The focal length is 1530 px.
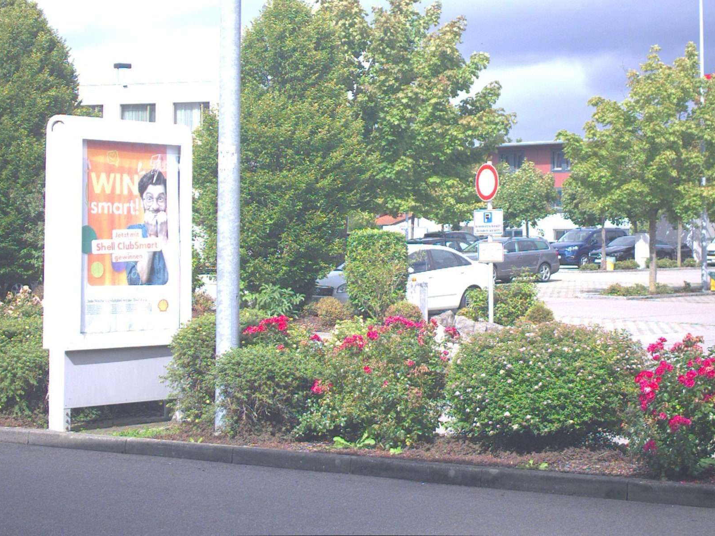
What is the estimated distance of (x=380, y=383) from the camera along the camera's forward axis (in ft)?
35.8

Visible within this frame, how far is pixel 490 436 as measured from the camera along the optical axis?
34.6 ft

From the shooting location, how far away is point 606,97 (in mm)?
41011

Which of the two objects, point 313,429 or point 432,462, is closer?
point 432,462

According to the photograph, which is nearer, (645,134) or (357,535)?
(357,535)

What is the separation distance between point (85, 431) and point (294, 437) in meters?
2.51

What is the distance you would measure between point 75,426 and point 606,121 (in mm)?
27614

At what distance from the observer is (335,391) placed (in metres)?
11.6

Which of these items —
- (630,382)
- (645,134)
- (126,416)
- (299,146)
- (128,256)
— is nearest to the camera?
(630,382)

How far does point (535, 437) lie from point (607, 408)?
1.92ft

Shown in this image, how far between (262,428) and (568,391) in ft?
8.74

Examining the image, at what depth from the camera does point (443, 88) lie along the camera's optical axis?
31.4m

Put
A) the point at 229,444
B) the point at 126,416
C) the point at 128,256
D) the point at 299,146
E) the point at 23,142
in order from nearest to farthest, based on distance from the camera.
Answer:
the point at 229,444 → the point at 128,256 → the point at 126,416 → the point at 299,146 → the point at 23,142

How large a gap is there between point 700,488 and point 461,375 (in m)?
2.12

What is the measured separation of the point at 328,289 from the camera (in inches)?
1103

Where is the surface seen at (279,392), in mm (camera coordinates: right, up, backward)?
(-591, -935, -11519)

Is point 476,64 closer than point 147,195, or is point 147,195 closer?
point 147,195

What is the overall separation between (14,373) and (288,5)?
14763mm

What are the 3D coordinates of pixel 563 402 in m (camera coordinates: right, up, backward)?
(1.36, -0.88, -10.16)

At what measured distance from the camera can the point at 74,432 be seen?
1307 centimetres

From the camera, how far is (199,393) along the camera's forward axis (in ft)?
42.5

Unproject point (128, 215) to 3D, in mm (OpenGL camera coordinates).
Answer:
(-2001, 457, -13387)

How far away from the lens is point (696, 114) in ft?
132
